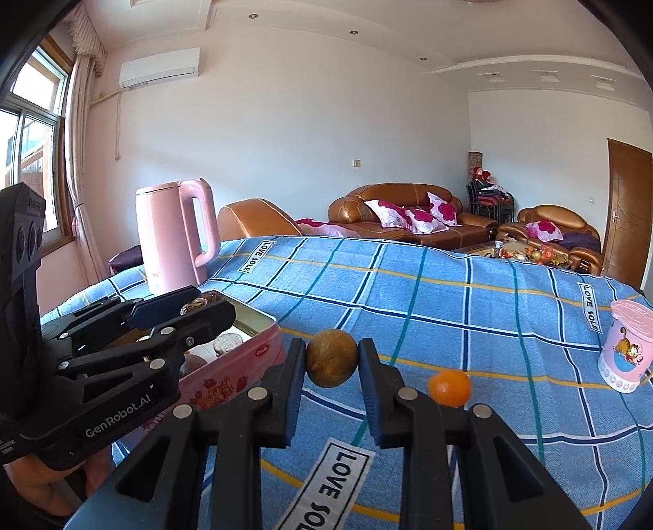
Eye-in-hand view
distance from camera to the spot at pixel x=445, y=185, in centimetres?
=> 339.0 cm
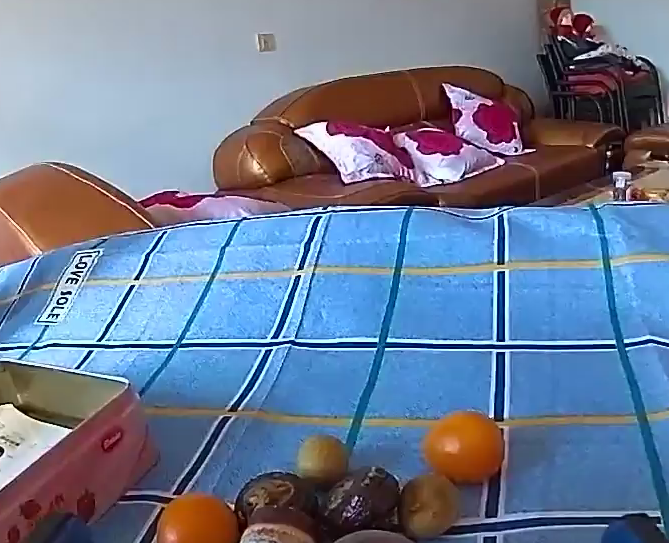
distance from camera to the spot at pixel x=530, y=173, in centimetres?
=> 269.7 cm
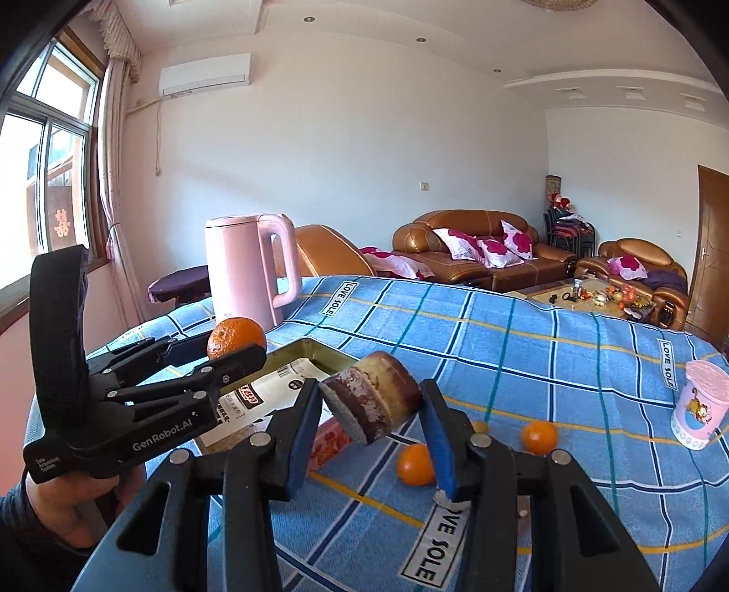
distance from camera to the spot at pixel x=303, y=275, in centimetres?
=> 127.5 cm
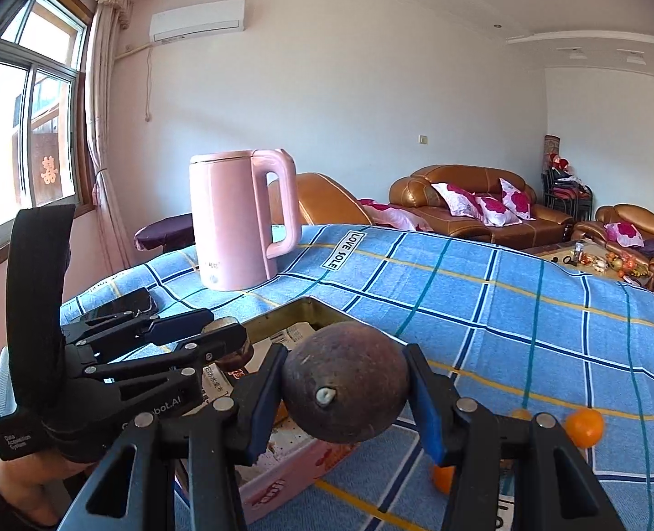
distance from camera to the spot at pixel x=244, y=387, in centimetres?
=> 8.2 cm
